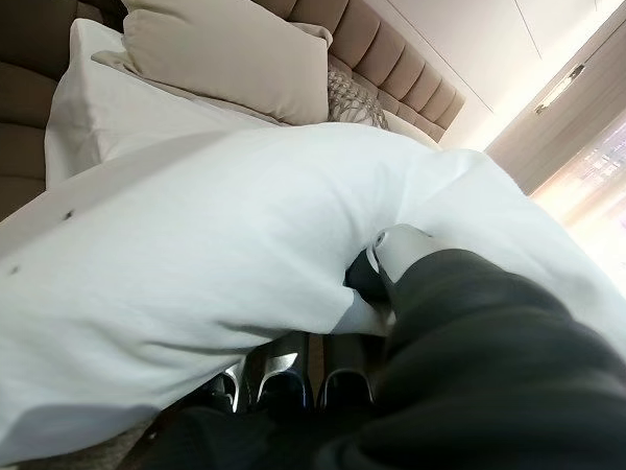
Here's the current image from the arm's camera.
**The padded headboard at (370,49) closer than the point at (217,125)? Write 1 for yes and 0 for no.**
0

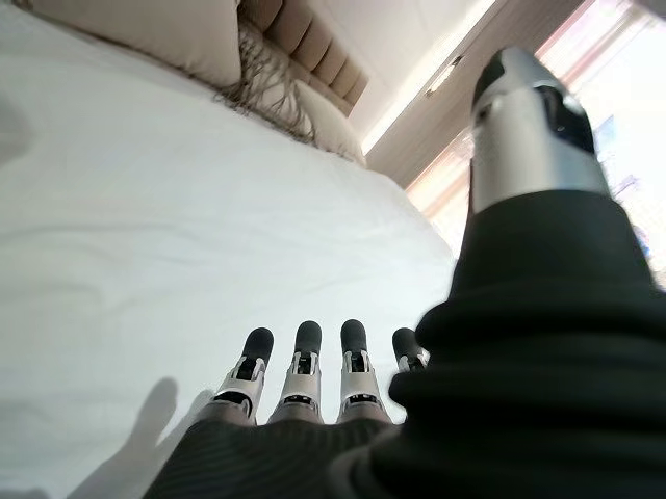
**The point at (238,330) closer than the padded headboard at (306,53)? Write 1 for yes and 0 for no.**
1

